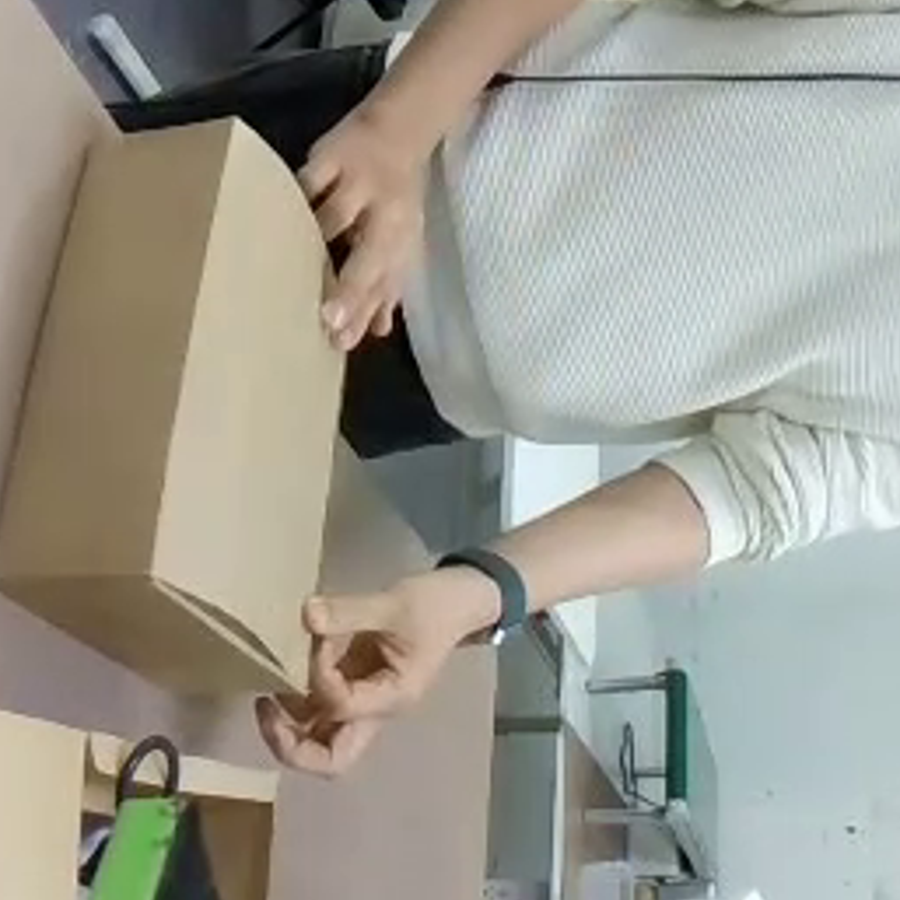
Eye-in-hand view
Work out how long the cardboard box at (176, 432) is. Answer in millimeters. Roughly 275 mm
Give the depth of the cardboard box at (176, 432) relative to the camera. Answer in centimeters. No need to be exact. Roughly 53 cm
